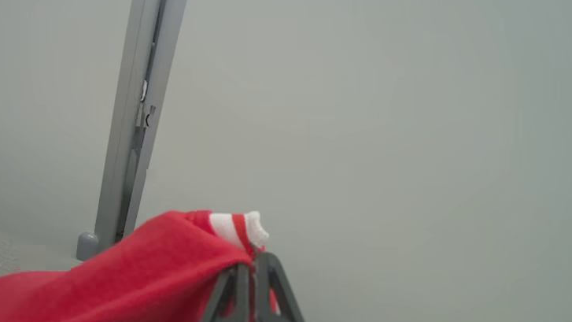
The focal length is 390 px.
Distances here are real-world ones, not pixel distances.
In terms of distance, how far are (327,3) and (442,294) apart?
1.633 ft

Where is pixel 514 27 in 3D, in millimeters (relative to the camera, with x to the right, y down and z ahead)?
(301, -174, 579)

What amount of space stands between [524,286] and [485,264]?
7.8 centimetres

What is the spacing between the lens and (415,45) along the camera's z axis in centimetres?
59.3

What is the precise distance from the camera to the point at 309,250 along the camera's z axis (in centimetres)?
66.4

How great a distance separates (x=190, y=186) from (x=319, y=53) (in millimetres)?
291

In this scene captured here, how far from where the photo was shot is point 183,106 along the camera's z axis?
2.072ft

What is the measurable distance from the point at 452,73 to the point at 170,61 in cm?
41.3

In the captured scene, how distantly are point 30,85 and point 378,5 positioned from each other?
0.550m

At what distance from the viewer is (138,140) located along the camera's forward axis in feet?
2.138

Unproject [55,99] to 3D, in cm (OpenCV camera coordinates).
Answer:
(-37.9, -10.3, 62.7)

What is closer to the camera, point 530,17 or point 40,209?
point 530,17

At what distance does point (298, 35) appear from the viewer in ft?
1.969

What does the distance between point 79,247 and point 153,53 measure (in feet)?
1.222

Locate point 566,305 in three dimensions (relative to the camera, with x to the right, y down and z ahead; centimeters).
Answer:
(46.8, 24.0, 64.9)

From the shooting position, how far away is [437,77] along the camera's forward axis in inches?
23.57

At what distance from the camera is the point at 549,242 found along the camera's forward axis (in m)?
0.631

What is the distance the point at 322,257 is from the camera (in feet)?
2.183

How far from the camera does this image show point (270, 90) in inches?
24.34
